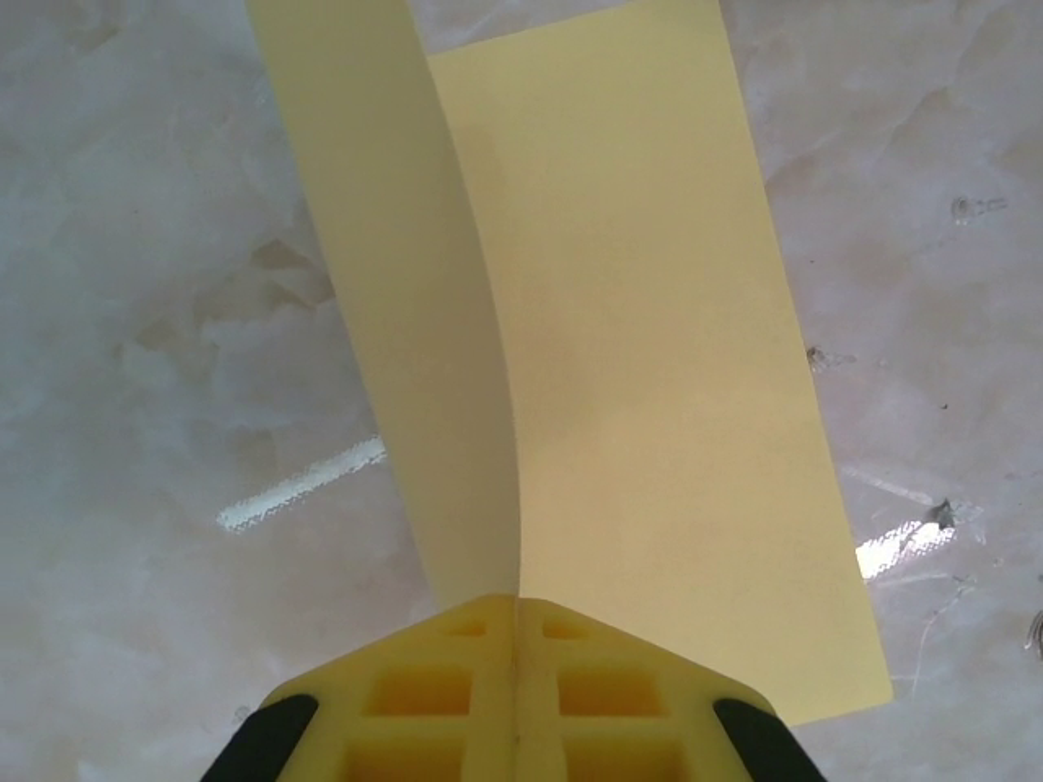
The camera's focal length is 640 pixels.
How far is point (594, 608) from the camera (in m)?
0.167
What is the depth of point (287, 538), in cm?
16.8
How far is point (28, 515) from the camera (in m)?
0.168
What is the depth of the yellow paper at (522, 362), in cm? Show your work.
Actual span ≈ 10.9 cm
Opposite edges: (374, 400), (788, 296)
Span in the image = √((788 − 374)² + (400 − 296)²) = 427 px
Depth = focal length × actual span / span in the image = 640 × 10.9 / 427 = 16.3 cm
